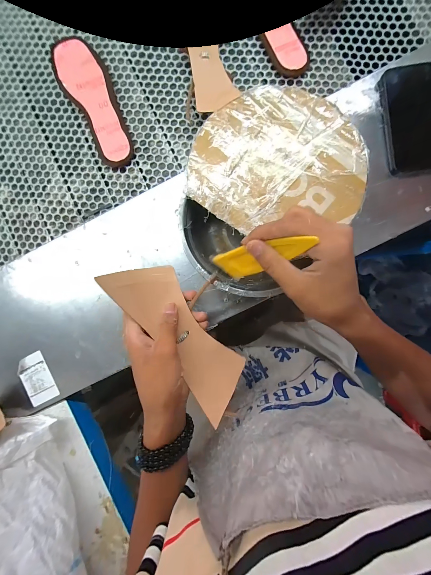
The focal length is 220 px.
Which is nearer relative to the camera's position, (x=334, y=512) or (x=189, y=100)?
(x=334, y=512)

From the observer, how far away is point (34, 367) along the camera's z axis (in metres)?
0.360

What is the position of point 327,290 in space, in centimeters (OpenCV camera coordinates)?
(9.7, 0.3, 19.0)

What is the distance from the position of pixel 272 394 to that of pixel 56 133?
1.908 ft

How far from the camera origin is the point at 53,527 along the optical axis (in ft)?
1.013

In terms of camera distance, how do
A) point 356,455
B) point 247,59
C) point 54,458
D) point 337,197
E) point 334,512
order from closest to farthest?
point 334,512
point 356,455
point 337,197
point 54,458
point 247,59

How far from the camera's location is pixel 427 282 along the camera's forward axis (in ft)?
3.103

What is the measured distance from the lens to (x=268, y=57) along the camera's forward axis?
382mm

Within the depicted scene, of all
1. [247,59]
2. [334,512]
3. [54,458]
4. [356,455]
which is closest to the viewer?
[334,512]

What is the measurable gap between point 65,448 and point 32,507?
6.9 centimetres

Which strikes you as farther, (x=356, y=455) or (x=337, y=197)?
(x=337, y=197)

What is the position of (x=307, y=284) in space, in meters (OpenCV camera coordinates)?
(0.082, -0.002, 0.194)

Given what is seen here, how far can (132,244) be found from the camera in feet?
1.190

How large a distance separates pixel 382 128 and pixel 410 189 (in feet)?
0.338

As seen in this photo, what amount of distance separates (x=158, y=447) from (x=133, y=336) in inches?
4.71

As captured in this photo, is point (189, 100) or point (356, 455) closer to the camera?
point (356, 455)

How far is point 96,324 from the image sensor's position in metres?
0.360

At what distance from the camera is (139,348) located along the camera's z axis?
23.9cm

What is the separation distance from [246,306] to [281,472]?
0.682ft

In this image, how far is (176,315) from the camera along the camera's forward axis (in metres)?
0.267

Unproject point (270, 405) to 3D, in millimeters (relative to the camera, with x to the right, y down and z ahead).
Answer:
(72, 156, 291)

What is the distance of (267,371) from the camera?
0.367 meters

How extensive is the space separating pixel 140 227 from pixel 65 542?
46.3cm
